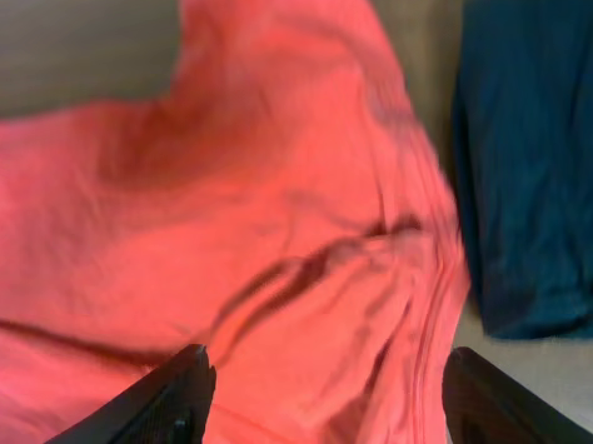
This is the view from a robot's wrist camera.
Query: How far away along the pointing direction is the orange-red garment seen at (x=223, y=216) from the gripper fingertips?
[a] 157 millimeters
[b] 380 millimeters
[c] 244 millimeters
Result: [c] 244 millimeters
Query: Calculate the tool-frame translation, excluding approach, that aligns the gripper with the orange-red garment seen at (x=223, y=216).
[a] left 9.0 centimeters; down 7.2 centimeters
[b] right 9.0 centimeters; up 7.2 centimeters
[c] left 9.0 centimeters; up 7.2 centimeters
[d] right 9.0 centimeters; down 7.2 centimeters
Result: [a] left 9.0 centimeters; down 7.2 centimeters
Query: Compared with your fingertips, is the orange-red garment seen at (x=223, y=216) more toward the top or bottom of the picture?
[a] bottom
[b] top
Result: [b] top
